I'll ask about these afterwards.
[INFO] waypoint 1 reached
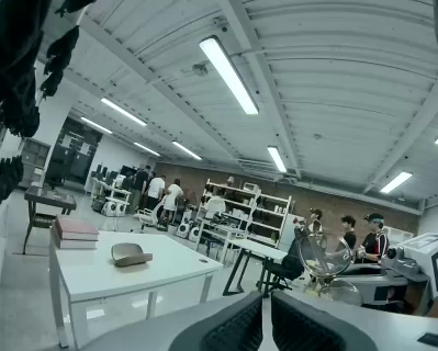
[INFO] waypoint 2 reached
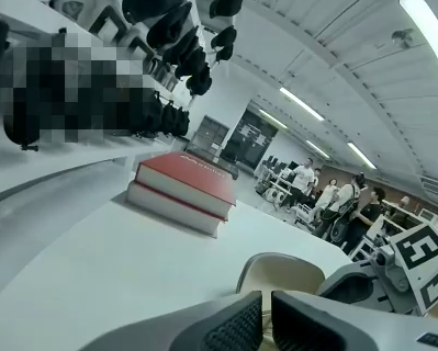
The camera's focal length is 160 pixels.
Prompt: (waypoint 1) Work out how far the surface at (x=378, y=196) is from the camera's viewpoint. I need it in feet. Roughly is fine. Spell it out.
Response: Ten feet.

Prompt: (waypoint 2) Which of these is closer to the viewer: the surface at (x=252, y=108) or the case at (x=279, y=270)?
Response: The case at (x=279, y=270).

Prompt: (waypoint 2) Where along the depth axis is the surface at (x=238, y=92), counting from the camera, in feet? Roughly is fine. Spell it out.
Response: Fifteen feet.

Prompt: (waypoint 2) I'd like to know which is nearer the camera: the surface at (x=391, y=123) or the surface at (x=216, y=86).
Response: The surface at (x=391, y=123).

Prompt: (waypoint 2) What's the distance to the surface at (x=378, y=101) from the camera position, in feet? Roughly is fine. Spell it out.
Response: Six feet.

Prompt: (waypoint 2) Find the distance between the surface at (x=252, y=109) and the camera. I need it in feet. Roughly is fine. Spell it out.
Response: Fifteen feet.

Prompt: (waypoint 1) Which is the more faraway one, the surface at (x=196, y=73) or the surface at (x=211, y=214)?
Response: The surface at (x=211, y=214).

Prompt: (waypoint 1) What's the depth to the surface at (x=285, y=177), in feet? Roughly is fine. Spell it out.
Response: Fifteen feet.

